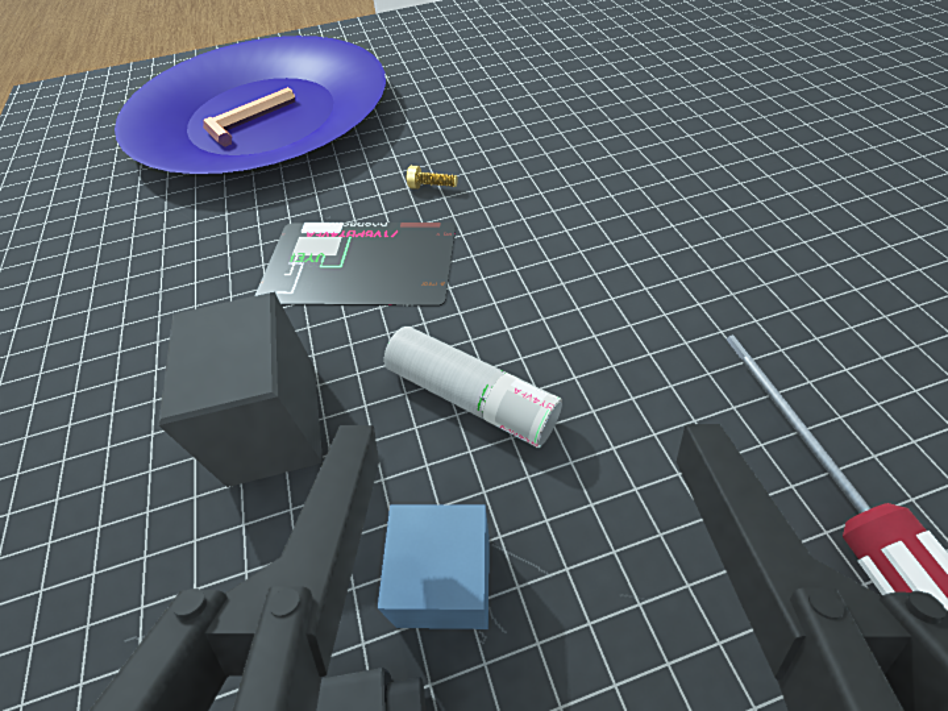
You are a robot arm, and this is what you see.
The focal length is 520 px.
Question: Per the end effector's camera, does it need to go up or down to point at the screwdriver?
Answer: Down.

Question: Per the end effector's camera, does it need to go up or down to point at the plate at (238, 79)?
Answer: Up.

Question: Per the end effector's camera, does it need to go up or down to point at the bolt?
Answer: Up.

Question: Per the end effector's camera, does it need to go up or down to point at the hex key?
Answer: Up.

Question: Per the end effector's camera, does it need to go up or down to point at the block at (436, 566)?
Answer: Down.

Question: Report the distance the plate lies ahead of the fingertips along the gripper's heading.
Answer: 29.6 cm.

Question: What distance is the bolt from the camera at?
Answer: 26.9 cm.

